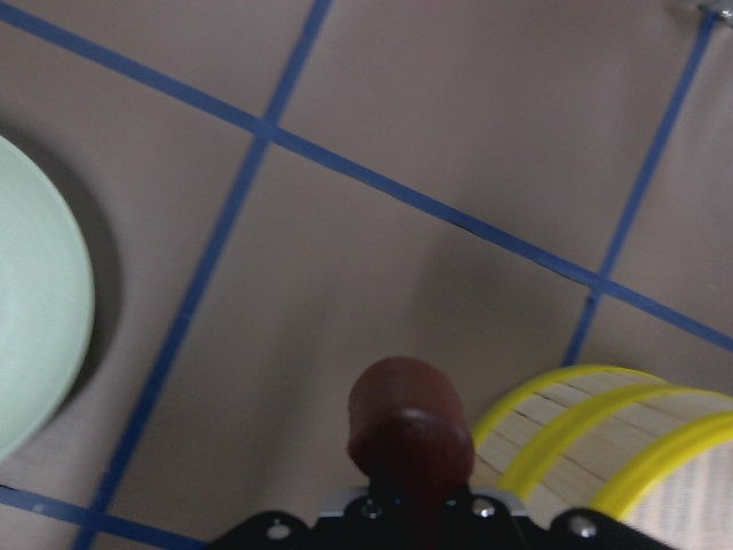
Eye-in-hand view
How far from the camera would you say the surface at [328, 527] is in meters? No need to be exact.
0.11 m
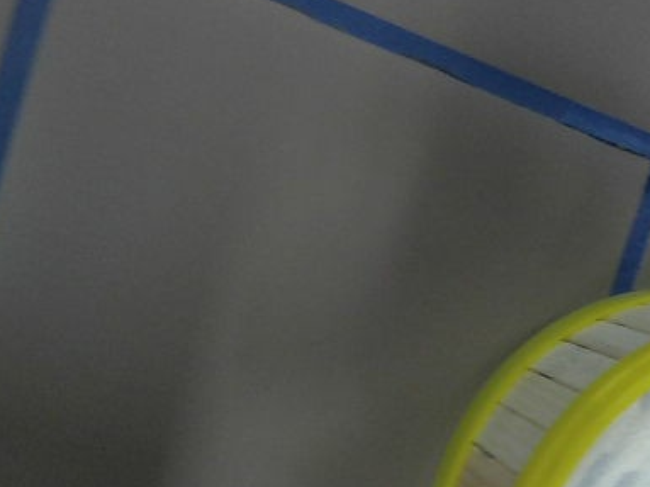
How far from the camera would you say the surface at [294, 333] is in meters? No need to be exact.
0.29 m
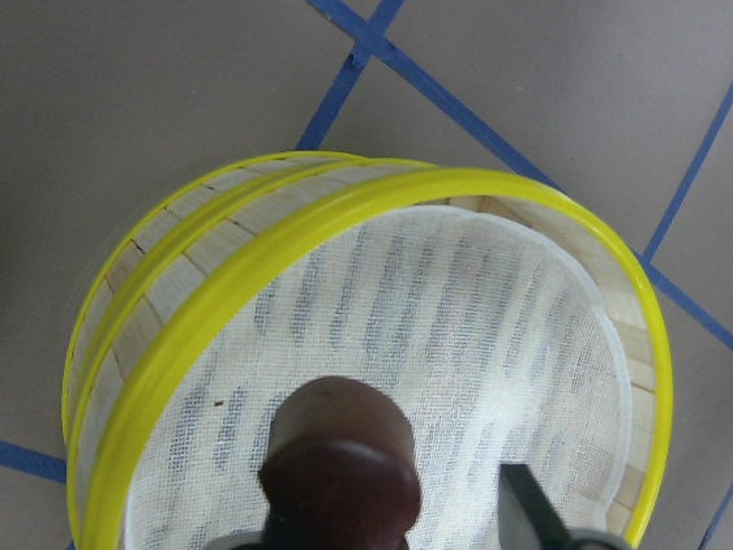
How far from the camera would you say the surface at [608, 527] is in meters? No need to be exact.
0.26 m
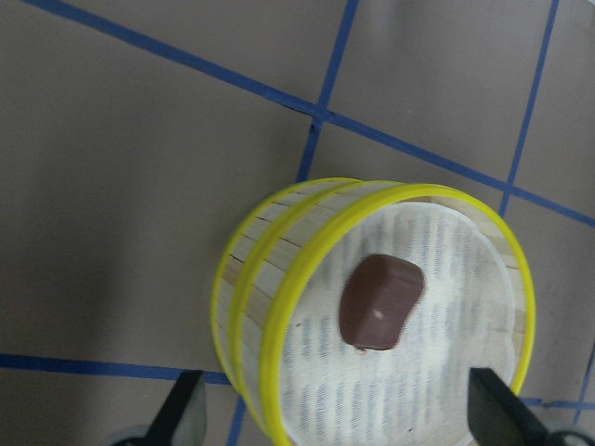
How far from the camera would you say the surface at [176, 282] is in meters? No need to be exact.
0.34 m
